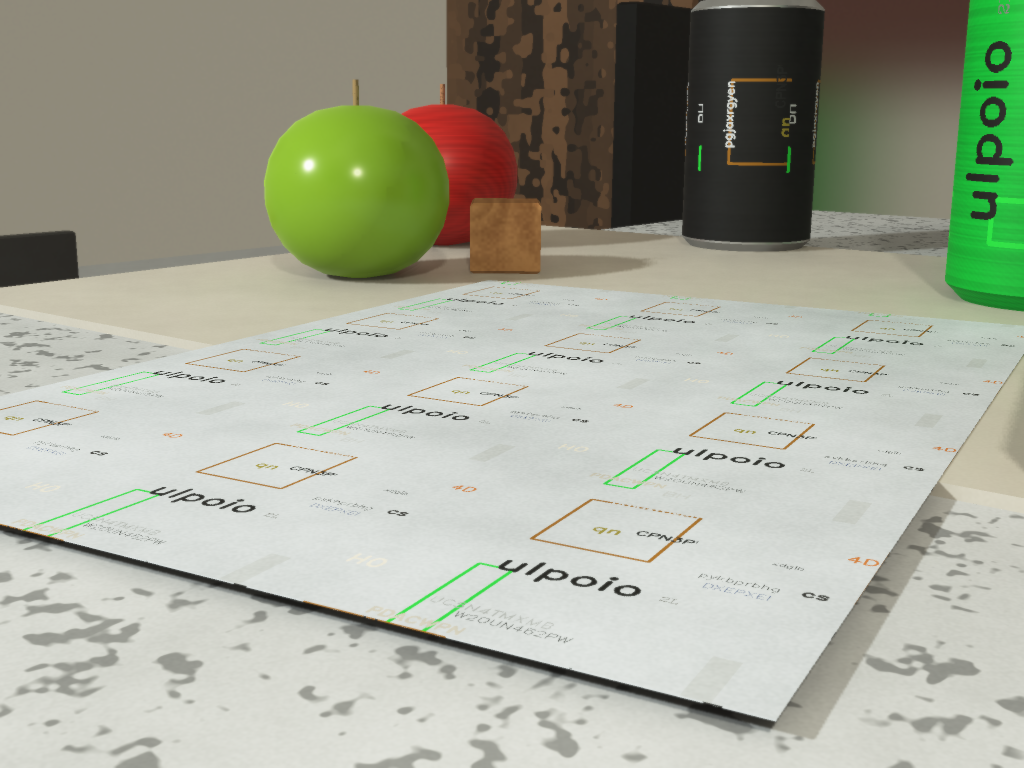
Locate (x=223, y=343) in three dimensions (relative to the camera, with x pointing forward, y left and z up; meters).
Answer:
(0.354, 0.086, 0.012)

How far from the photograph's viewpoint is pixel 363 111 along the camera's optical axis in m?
0.469

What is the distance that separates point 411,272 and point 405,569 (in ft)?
1.116

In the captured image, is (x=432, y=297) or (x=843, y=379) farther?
(x=432, y=297)

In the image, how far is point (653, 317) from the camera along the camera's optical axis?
40.4 cm

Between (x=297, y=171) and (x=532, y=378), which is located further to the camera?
(x=297, y=171)

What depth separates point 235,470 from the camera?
0.231 meters

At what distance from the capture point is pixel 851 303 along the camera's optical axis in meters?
0.439

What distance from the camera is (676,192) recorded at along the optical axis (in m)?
2.036

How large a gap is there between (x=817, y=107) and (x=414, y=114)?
0.201 meters

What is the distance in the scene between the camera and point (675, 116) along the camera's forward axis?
1.998 meters

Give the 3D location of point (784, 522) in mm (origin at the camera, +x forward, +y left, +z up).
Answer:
(204, -47, -24)

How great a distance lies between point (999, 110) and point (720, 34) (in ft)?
0.632

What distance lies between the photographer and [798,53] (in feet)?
1.887

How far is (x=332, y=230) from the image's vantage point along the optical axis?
46.0 centimetres

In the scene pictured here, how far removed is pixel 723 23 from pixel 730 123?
0.156ft

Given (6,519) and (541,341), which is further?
(541,341)
